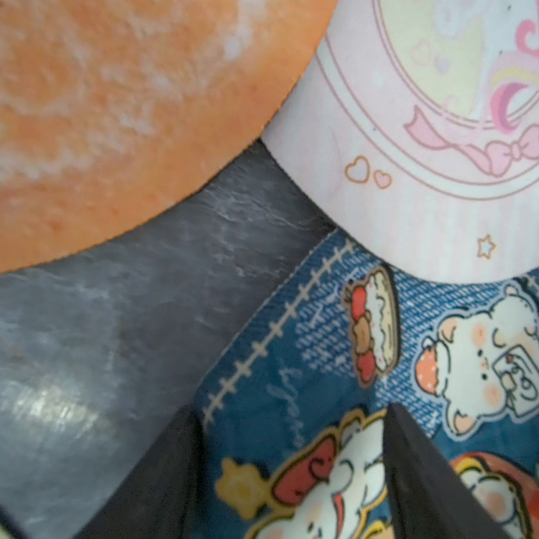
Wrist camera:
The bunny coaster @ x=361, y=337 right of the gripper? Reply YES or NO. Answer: YES
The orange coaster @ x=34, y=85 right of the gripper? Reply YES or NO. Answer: NO
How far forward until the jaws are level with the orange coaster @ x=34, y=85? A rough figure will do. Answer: ~2 cm
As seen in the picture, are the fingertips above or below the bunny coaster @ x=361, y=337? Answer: below
